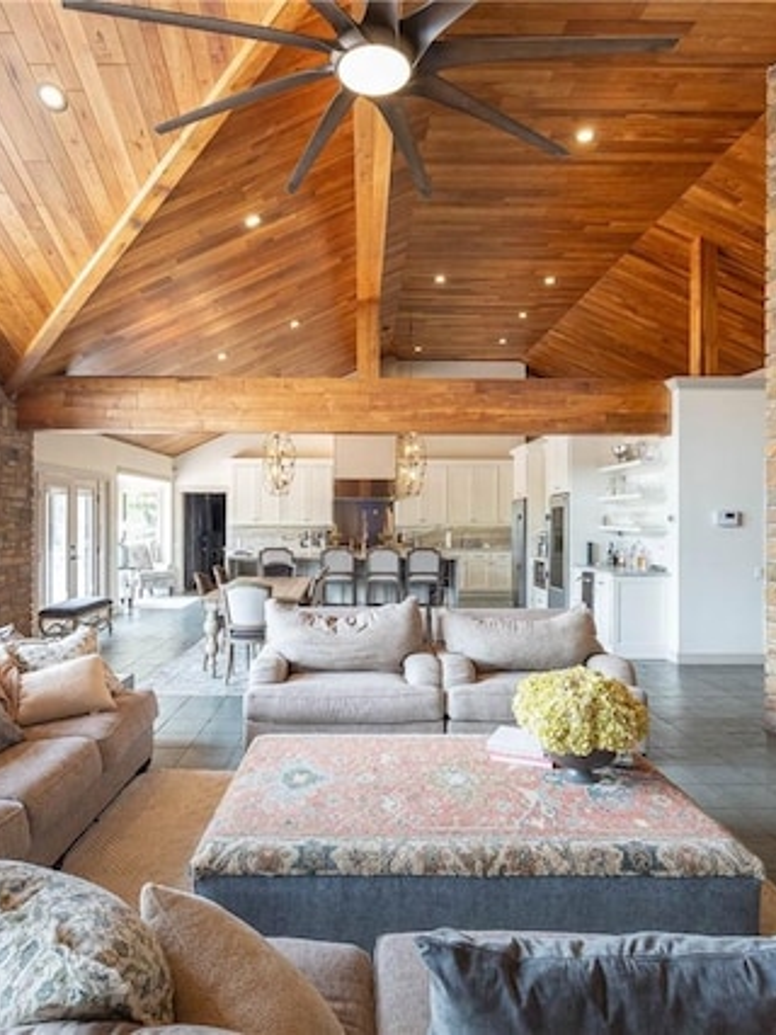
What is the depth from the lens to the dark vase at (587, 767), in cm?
243.2
